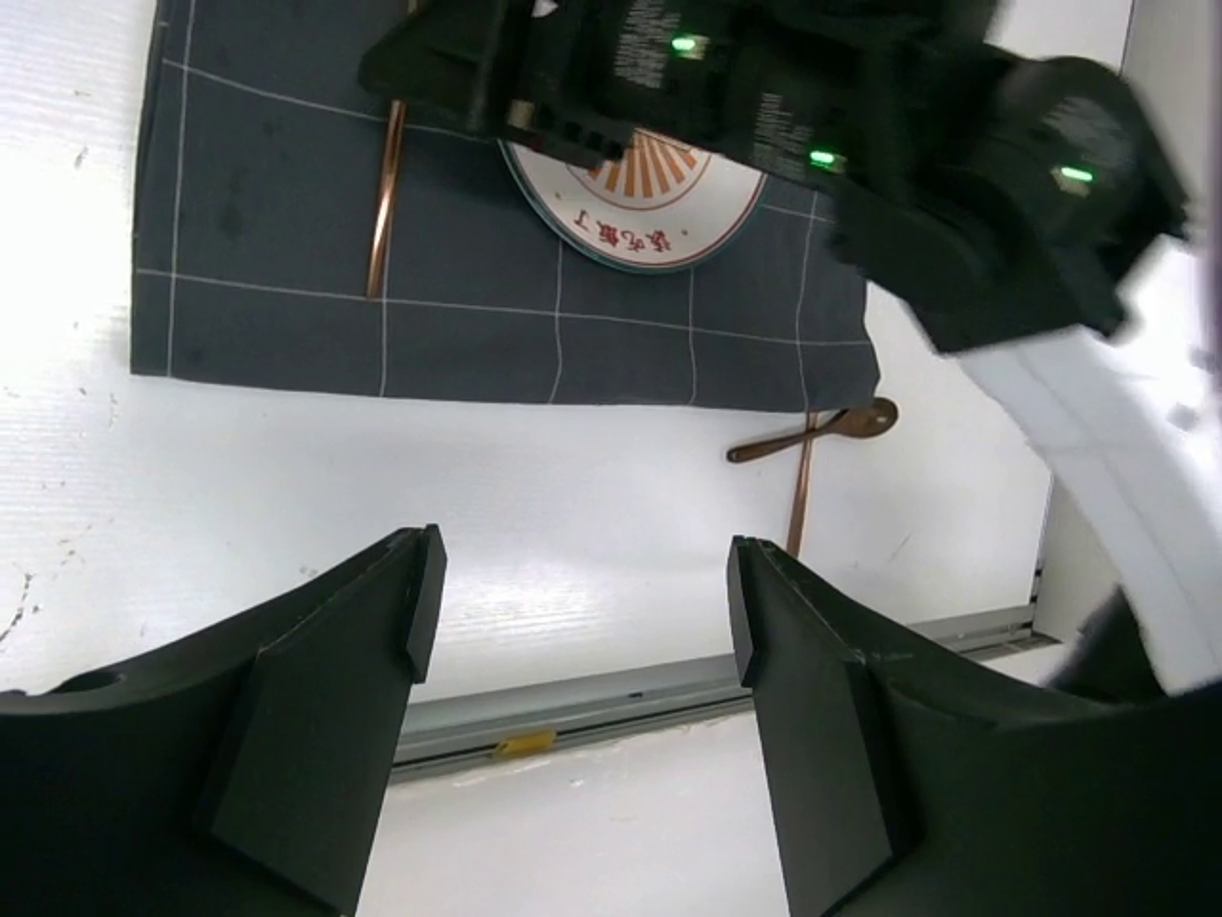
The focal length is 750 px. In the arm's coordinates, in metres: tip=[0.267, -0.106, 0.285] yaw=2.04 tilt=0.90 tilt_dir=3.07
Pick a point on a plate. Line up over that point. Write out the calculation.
Plate: at (655, 211)
Where the gripper would land: (310, 429)
Error right in the picture ≈ 0.202 m
Error up in the picture ≈ 0.125 m
Picture right, in the arm's axes = (cos(yaw), sin(yaw)) = (cos(2.04), sin(2.04)) = (-0.452, 0.892)
Picture up, in the arm's axes = (-sin(yaw), cos(yaw)) = (-0.892, -0.452)
Move = error right × picture right + error up × picture up = 0.202 × (-0.452, 0.892) + 0.125 × (-0.892, -0.452) = (-0.203, 0.124) m
Goal = tip + move = (0.267, -0.106) + (-0.203, 0.124) = (0.064, 0.018) m
Distance to move = √((-0.203)² + 0.124²) = 0.238 m
Lined up before the move (within 0.02 m)? 0.238 ≥ 0.02, so no
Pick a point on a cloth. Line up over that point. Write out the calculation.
Cloth: at (260, 138)
Where the gripper would land: (310, 429)
Error right in the picture ≈ -0.017 m
Error up in the picture ≈ 0.136 m
Picture right, in the arm's axes = (cos(yaw), sin(yaw)) = (cos(2.04), sin(2.04)) = (-0.452, 0.892)
Picture up, in the arm's axes = (-sin(yaw), cos(yaw)) = (-0.892, -0.452)
Move = error right × picture right + error up × picture up = -0.017 × (-0.452, 0.892) + 0.136 × (-0.892, -0.452) = (-0.114, -0.077) m
Goal = tip + move = (0.267, -0.106) + (-0.114, -0.077) = (0.153, -0.183) m
Distance to move = √((-0.114)² + (-0.077)²) = 0.138 m
Lined up before the move (within 0.02 m)? 0.138 ≥ 0.02, so no
